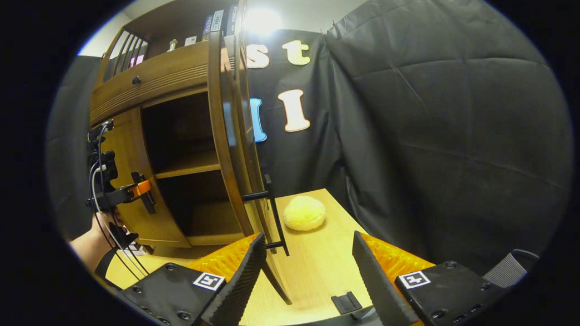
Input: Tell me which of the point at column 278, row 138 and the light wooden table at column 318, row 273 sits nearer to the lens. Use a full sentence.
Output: Looking at the point at column 278, row 138 and the light wooden table at column 318, row 273, the camera sits closer to the light wooden table at column 318, row 273.
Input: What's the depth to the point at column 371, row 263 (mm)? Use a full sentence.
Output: The camera is separated from the point at column 371, row 263 by 85 mm.
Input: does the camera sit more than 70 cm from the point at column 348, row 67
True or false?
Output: true
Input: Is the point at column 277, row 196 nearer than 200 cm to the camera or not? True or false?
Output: true
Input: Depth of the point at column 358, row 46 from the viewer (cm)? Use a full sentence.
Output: Relative to the camera, the point at column 358, row 46 sits at a depth of 72.0 cm.
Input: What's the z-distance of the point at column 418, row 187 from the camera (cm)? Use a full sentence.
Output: The point at column 418, row 187 sits 59.7 cm from the camera.
